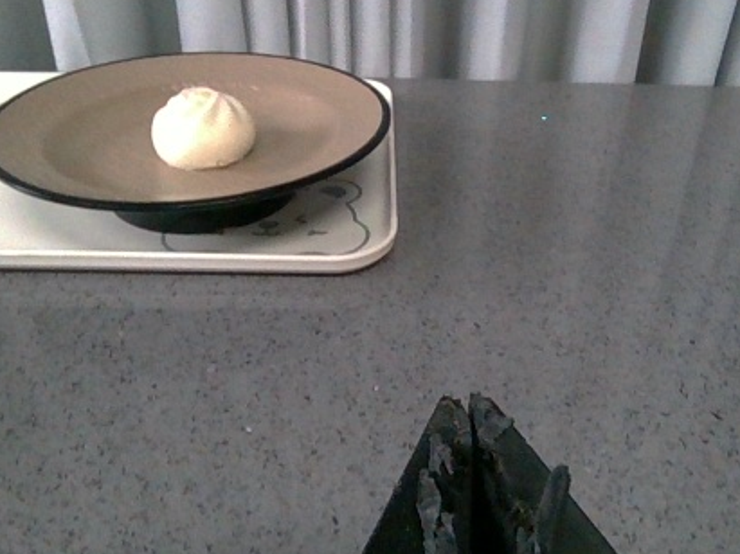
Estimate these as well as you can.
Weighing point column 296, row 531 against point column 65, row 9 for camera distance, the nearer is point column 296, row 531.
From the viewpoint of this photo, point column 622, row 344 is 0.33 meters away.
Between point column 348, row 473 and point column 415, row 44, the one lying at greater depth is point column 415, row 44.
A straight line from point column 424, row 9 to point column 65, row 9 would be 0.30 meters long.
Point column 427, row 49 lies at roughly 0.64 meters from the camera.
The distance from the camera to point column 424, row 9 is 0.61 meters.
